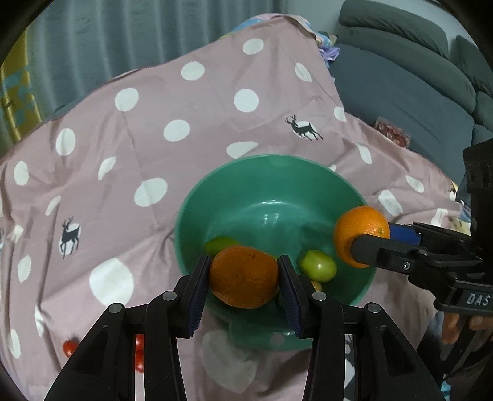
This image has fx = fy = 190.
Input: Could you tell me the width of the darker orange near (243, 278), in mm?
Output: About 40 mm.
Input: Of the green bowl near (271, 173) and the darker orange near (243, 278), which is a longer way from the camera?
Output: The green bowl.
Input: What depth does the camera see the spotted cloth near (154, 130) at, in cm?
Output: About 41.0 cm.
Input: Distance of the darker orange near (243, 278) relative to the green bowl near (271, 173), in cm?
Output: About 18.1 cm.
